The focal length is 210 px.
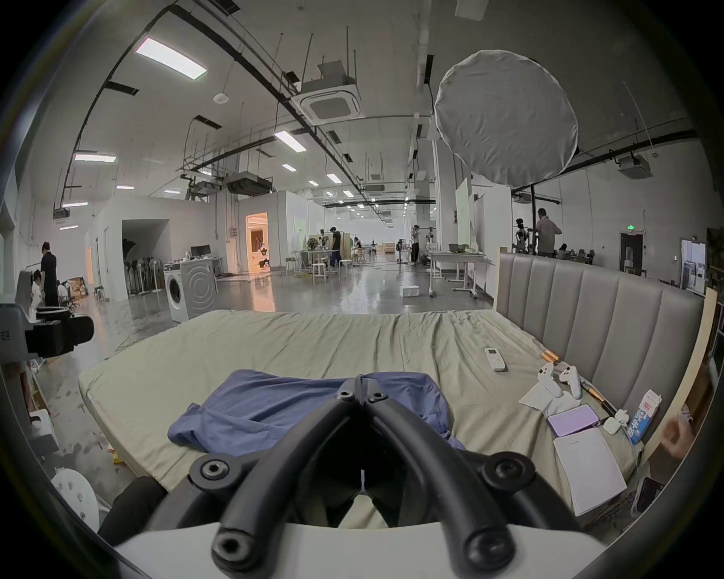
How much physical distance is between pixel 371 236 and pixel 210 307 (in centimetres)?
599.5

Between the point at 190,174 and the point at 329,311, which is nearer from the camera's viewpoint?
the point at 329,311

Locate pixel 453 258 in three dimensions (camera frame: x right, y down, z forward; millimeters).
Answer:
(1524, -528, 3337)

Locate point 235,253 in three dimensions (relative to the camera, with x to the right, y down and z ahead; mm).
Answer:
(-4618, -1311, 6893)

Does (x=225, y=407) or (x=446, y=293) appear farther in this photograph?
(x=446, y=293)

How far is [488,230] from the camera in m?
3.105

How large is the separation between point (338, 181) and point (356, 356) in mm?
7760

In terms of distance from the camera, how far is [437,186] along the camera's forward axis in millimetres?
5420

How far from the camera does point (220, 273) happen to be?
6.503 m

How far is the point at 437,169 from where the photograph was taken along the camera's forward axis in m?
5.284

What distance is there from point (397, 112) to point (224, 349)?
7022 mm

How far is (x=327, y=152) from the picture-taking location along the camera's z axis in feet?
16.800

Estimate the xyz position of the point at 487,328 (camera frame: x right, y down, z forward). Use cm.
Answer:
(59.5, 18.5, 89.9)

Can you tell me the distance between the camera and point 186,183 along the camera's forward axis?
16.306 feet

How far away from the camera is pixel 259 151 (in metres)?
5.822

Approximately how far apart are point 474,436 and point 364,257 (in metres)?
7.074

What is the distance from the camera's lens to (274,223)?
6.810 m

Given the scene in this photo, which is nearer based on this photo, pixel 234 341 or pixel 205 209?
pixel 234 341

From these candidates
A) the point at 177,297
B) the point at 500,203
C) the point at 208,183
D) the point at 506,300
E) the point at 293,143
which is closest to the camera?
the point at 506,300

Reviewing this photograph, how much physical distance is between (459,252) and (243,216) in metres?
7.261

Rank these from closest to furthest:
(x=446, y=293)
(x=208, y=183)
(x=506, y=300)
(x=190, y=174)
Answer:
(x=506, y=300), (x=446, y=293), (x=190, y=174), (x=208, y=183)

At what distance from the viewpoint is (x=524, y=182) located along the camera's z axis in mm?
933

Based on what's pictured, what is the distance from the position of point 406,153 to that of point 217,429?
8.582 m
